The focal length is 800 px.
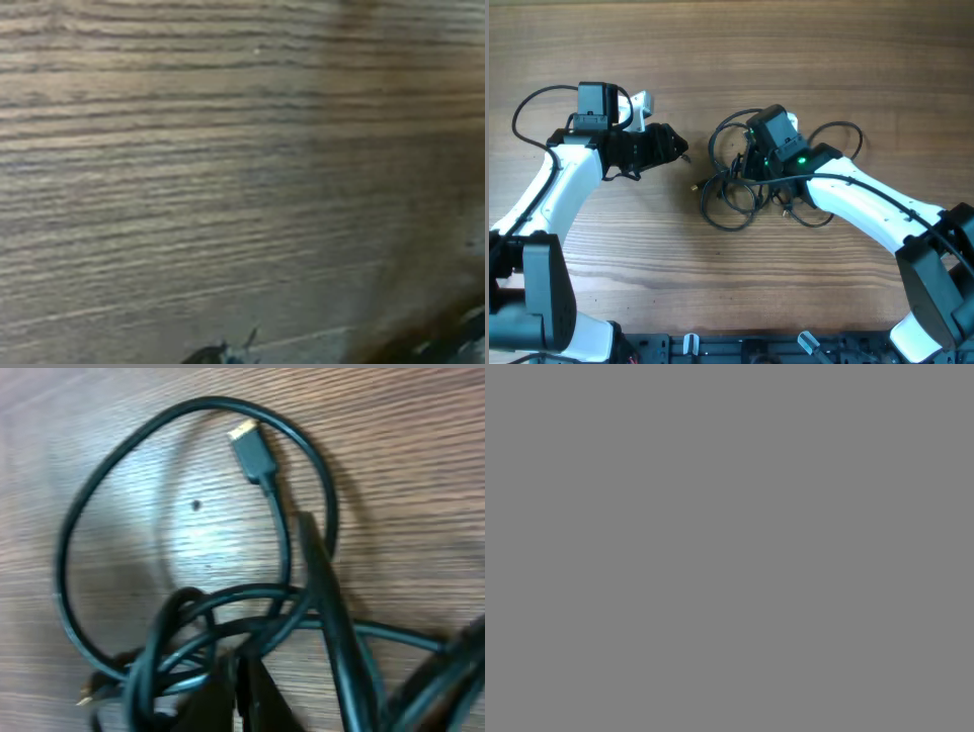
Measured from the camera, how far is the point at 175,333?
0.175 m

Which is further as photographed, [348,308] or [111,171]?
[348,308]

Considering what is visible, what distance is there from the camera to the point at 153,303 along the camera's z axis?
17.2 cm

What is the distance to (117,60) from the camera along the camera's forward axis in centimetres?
15.9

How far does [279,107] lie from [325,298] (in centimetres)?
4.6

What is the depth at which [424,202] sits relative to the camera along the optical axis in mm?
191

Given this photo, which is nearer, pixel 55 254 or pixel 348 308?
pixel 55 254

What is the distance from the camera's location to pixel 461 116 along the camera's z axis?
19.0cm

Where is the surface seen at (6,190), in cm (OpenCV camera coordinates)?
(-4.0, 0.1, 15.8)

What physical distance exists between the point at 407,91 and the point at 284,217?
0.040 m

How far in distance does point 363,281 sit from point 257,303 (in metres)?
0.026

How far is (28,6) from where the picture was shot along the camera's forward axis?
15.2 cm

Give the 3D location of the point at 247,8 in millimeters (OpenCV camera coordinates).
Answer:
(1, -35, 166)

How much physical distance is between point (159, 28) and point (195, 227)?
0.041m

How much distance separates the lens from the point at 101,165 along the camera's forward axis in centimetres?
16.3

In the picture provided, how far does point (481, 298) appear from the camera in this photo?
0.204 metres

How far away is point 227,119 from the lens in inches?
6.66

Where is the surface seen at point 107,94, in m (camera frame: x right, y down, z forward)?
(-0.024, -0.017, 0.160)

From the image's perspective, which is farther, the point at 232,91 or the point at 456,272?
the point at 456,272

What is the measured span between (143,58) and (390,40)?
0.178ft

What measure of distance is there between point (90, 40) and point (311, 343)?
0.082 meters
